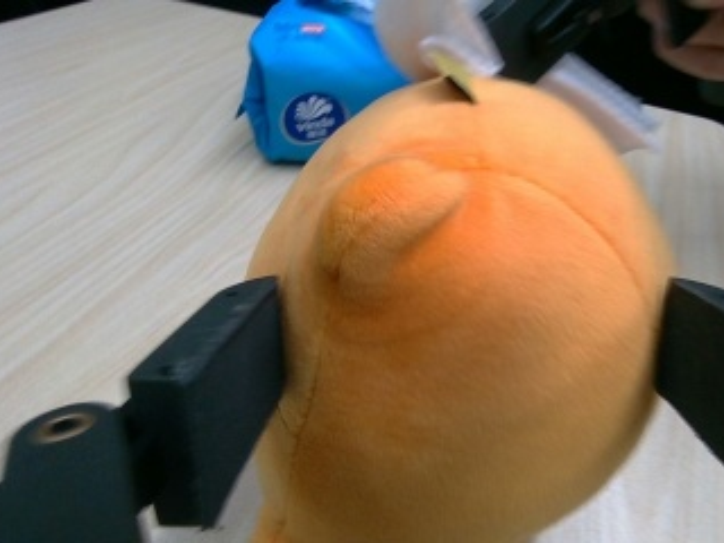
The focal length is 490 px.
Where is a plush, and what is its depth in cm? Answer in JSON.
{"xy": [458, 315], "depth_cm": 7.8}
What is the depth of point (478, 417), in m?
0.080
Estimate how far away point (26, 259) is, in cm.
21.6
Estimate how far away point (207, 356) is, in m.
0.065
